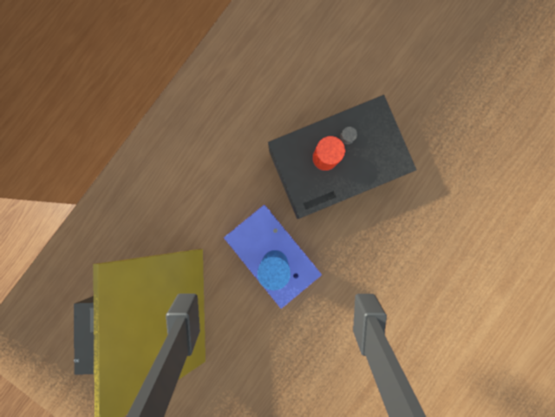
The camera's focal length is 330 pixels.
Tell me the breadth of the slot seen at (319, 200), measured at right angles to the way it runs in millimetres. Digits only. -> 6
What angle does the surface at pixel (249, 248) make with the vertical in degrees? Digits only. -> 90
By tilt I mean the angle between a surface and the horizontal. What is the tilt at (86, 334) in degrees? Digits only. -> 0
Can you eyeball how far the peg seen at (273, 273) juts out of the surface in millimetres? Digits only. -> 66
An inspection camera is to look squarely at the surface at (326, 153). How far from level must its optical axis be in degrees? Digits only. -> 90
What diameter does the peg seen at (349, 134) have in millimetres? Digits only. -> 13
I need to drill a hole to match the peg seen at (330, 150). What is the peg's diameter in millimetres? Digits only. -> 22
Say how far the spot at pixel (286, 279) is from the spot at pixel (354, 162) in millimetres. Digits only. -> 121
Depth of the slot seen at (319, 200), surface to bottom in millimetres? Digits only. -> 5
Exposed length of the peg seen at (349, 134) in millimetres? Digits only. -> 10
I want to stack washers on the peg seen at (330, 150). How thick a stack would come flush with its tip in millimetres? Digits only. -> 31
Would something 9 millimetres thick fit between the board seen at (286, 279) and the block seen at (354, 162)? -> yes
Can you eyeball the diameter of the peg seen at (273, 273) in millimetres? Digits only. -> 26
